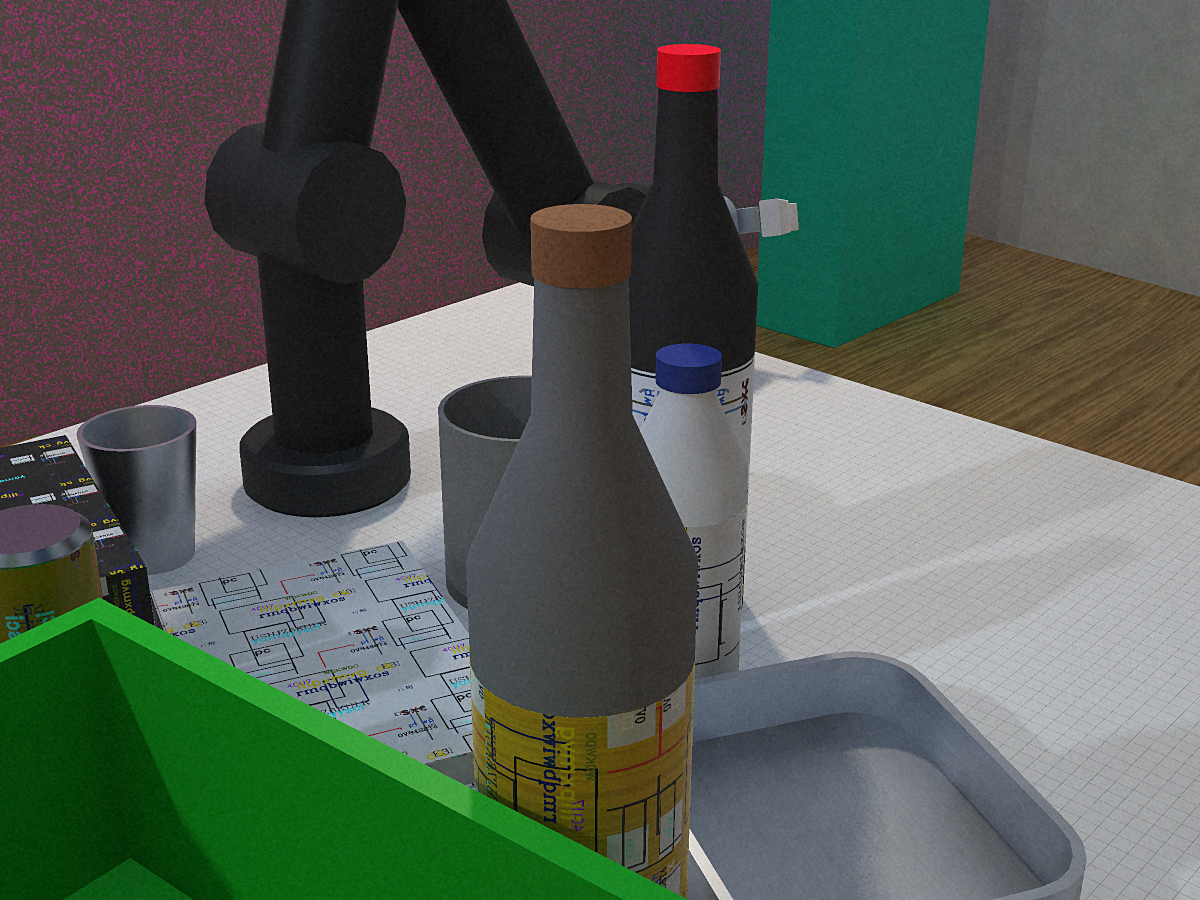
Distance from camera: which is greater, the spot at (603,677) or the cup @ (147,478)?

cup @ (147,478)

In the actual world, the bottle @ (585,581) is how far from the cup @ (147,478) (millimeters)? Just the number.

446

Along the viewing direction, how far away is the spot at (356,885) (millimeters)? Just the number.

527

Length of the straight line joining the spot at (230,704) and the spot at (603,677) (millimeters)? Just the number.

155

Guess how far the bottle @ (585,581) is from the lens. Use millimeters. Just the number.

455

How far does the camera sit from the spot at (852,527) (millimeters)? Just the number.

914

